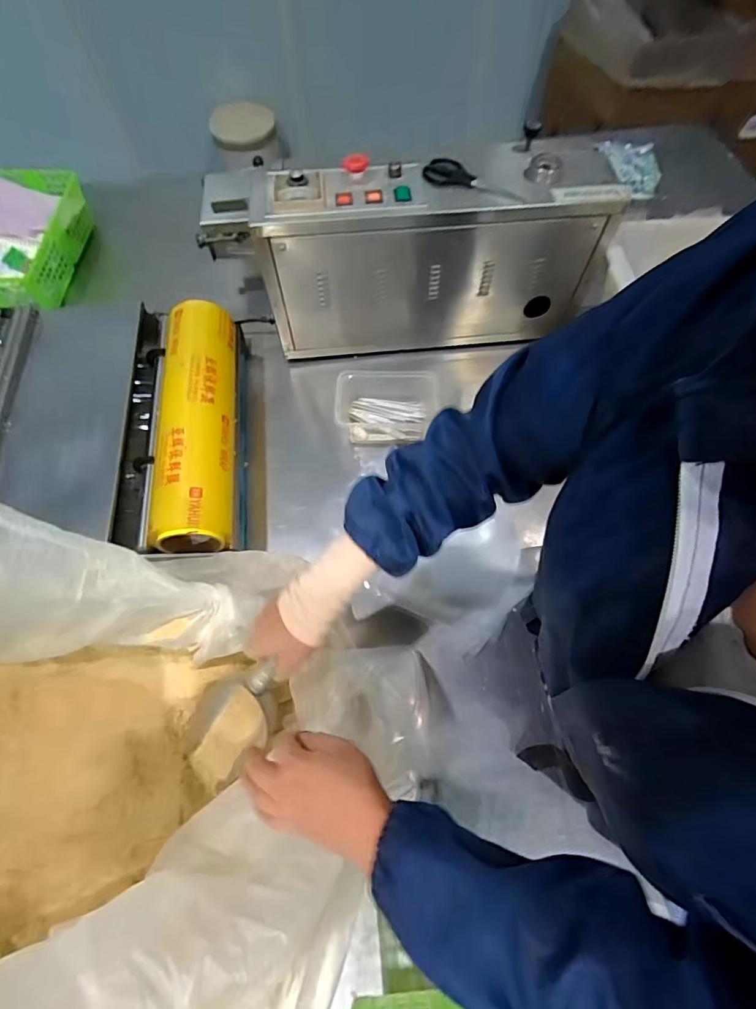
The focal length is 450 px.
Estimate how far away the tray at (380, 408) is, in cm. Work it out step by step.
Edges: (334, 408), (438, 408)
True size parallel to the image plane ~ 17.9 cm
Apparent size = 438 - 334 = 104 px
Depth = focal length * true size / apparent size = 450 * 17.9 / 104 = 77.5 cm
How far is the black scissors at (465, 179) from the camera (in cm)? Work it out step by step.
Edges: (422, 178), (525, 199)
True size parallel to the image plane ~ 15.5 cm
Apparent size = sqrt((525 - 422)**2 + (199 - 178)**2) = 105 px
Depth = focal length * true size / apparent size = 450 * 15.5 / 105 = 66.4 cm
